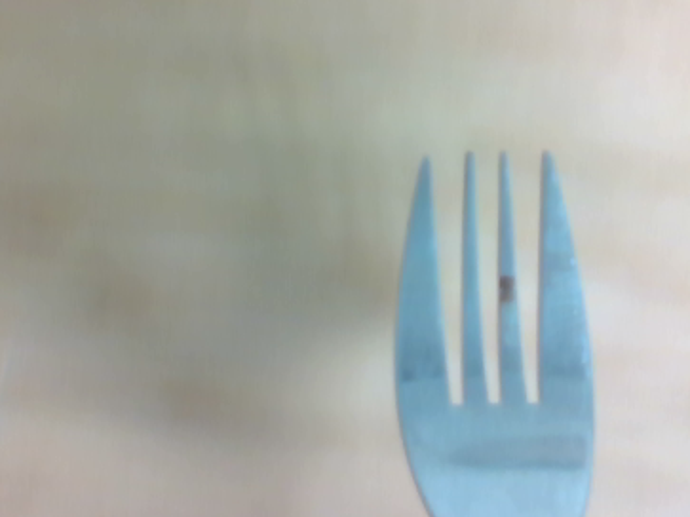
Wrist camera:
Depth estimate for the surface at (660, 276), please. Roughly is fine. I'd say 37 cm.
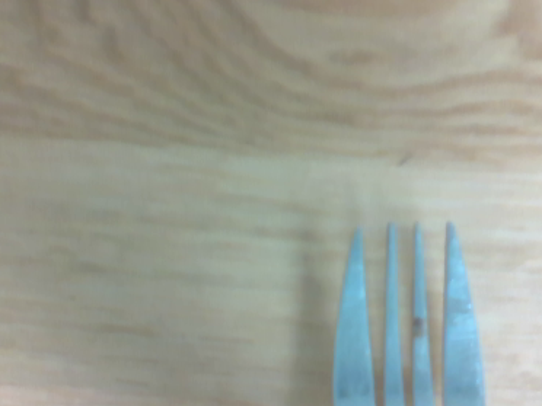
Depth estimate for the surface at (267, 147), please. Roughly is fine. I'd say 18 cm.
